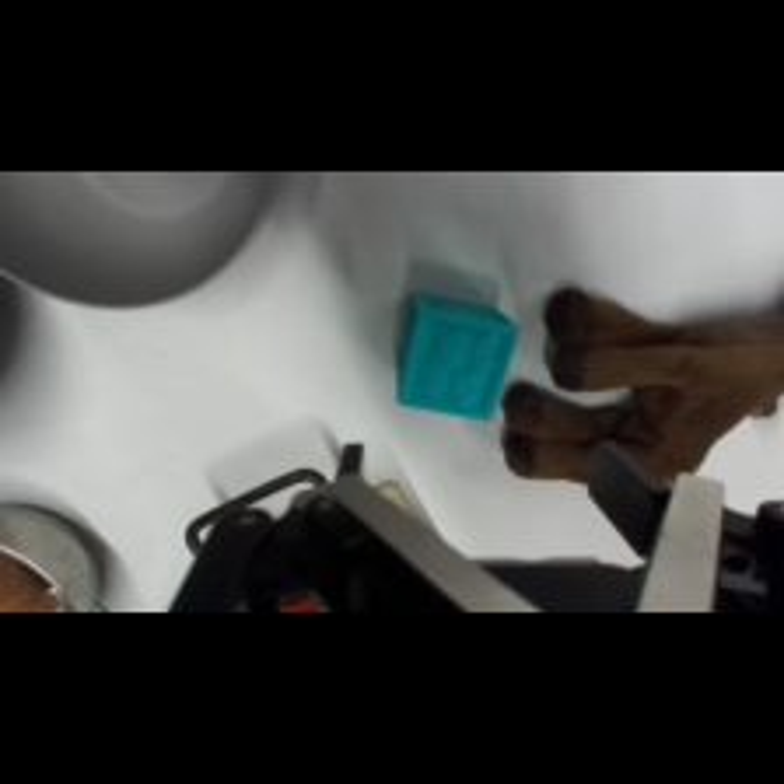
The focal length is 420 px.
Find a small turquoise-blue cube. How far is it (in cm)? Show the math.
Location: (460, 355)
Edge pixels: (407, 348), (510, 369)
Span in pixels = sqrt((510 - 407)**2 + (369 - 348)**2) = 105 px
True span ~ 5.8 cm
Depth = focal length * true span / span in pixels = 420 * 5.8 / 105 = 23.2 cm
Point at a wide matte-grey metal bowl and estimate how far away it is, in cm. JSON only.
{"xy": [99, 239], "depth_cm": 23.8}
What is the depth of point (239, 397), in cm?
28.9
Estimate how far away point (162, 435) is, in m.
0.300
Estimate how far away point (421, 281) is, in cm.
26.2
